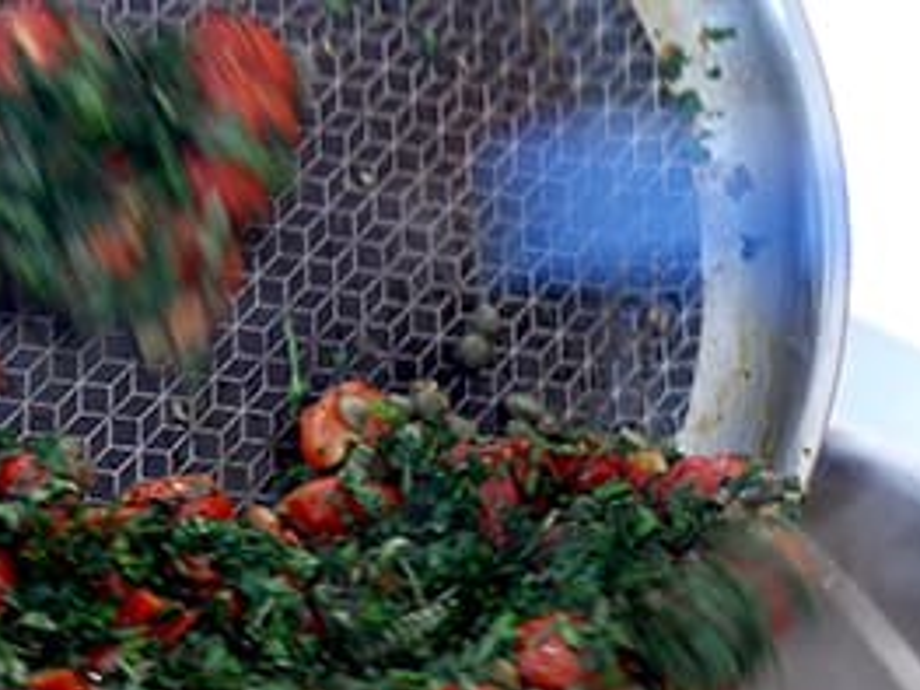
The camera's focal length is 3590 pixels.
Estimate how far from the lens the cherry tomato located at (246, 71) is.
A) 54 inches B) 26 inches
=> B
I want to know how far the surface at (603, 225) is from the camera.
A) 28 inches B) 16 inches C) 48 inches D) 9 inches
=> A
Can you tell how far the surface at (134, 681) is from the camera?
A) 25 inches B) 37 inches
=> A
Compute the norm of the vector from the cherry tomato located at (246, 71) to the surface at (358, 600).
A) 4 inches B) 7 inches
=> A
Depth reading at the surface at (358, 600)?
A) 18 inches B) 26 inches C) 12 inches D) 38 inches
=> B
Checking: how far is the surface at (365, 271) from my camera right now?
A) 28 inches B) 123 inches C) 58 inches
=> A
